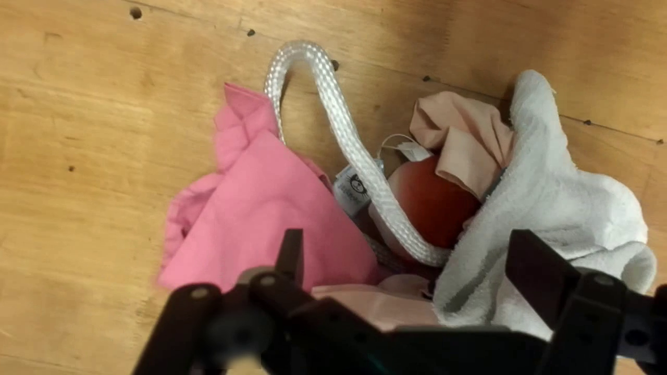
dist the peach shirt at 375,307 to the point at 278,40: 21.8cm
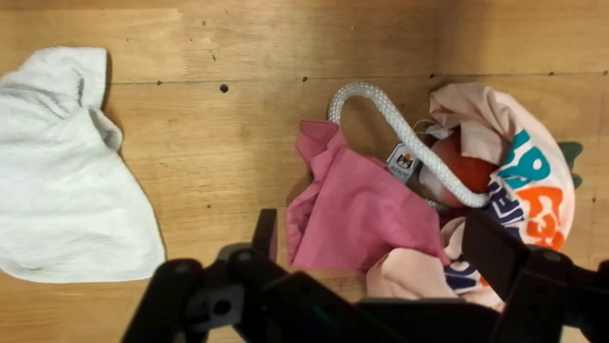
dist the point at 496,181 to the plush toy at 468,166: 2.8cm
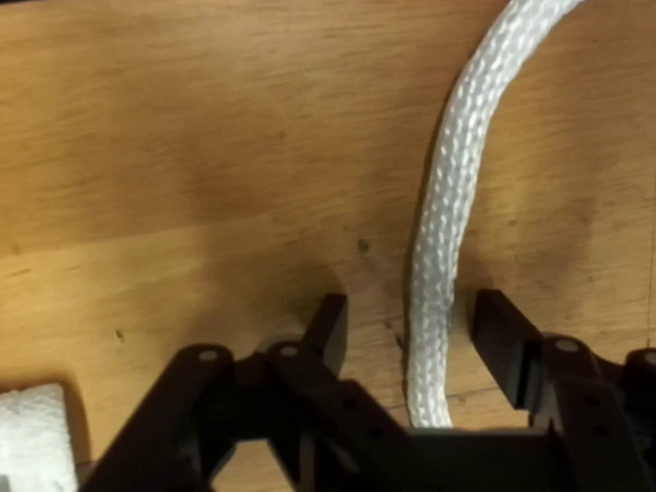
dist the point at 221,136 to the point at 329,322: 6.2cm
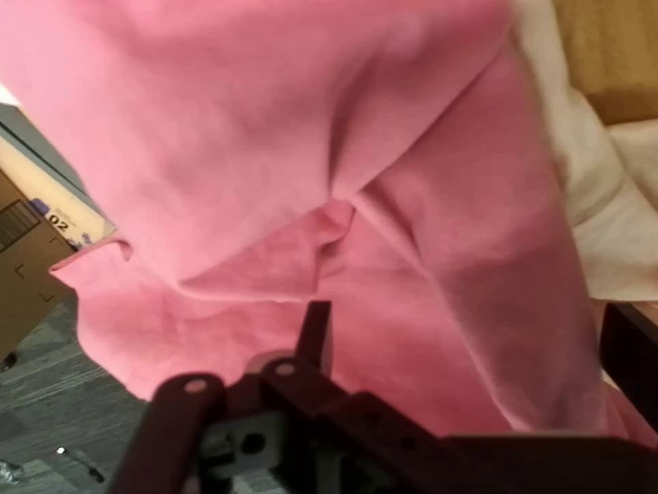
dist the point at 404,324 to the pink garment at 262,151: 9.3cm
